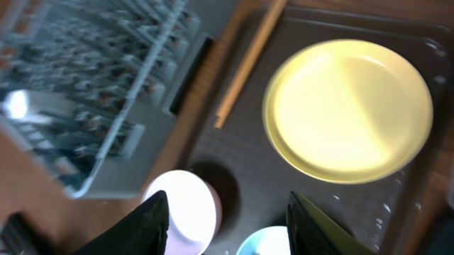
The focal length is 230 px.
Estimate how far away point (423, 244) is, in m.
0.24
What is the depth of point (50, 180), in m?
0.51
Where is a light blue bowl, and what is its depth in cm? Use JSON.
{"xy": [267, 241], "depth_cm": 27.3}
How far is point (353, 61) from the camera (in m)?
0.30
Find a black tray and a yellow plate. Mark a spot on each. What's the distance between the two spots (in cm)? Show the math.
Black tray: pixel (257, 179), depth ≈ 32.5 cm
Yellow plate: pixel (347, 100), depth ≈ 30.0 cm
Difference in the image plane ≈ 15.8 cm
Depth difference = 32.5 - 30.0 = 2.5 cm
Distance = sqrt(difference in the image plane^2 + depth difference^2) = sqrt(15.8^2 + 2.5^2) = 16.0 cm
